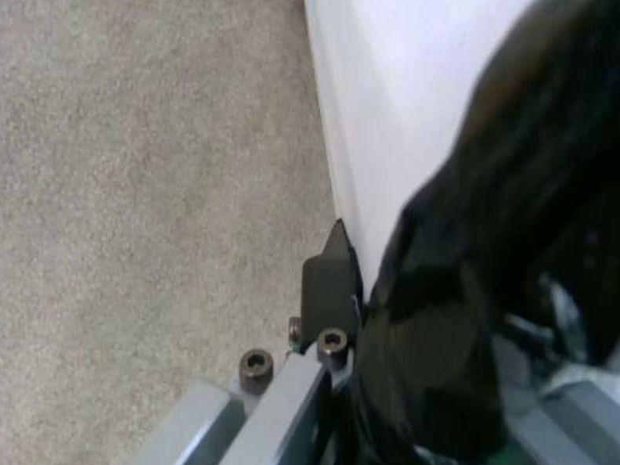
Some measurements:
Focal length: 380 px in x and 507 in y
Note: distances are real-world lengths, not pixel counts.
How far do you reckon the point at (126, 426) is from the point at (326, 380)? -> I get 26.8 centimeters.
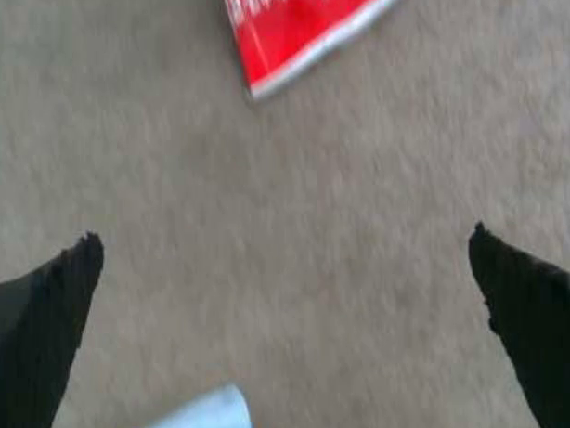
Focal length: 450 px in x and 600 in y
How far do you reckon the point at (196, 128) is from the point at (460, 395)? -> I get 21.5 centimeters.
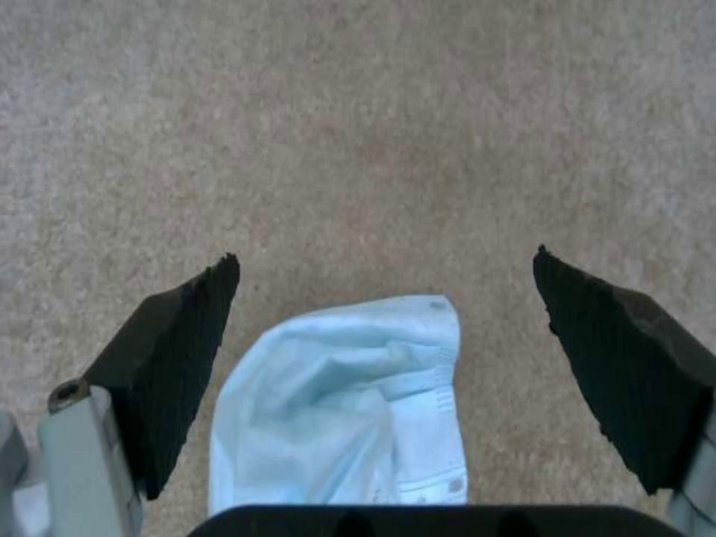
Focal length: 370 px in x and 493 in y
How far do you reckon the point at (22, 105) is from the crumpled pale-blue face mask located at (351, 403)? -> I get 19.6 centimeters.
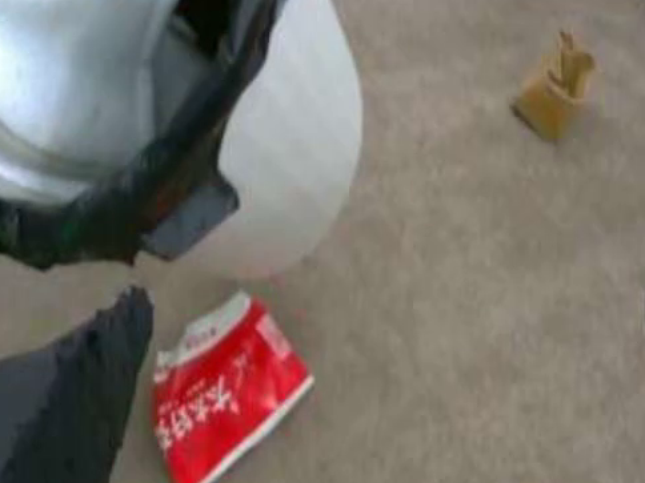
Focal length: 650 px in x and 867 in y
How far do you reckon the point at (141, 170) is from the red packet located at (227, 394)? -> I get 27.9 centimeters.
